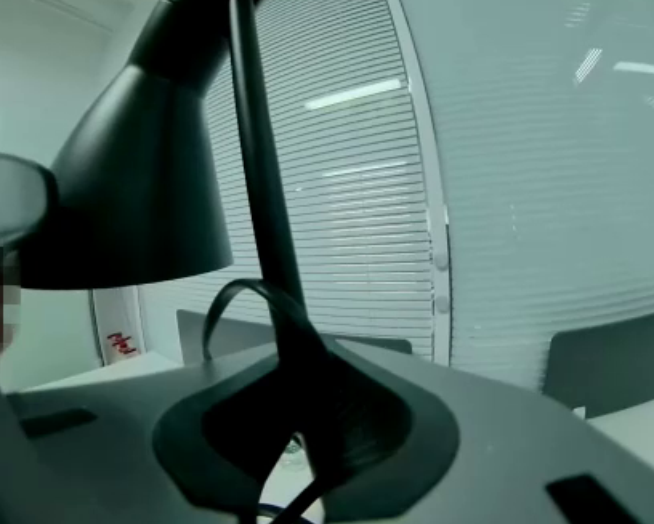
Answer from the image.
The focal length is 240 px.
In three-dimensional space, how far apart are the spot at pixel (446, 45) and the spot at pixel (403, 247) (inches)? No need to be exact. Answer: 21
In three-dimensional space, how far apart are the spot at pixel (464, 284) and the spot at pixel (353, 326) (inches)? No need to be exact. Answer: 11
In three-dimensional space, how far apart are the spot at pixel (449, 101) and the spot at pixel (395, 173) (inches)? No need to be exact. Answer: 9
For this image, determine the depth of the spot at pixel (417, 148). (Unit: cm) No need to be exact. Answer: 50
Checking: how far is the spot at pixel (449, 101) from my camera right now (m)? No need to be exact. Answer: 0.45
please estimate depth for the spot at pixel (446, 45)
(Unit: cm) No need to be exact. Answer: 43
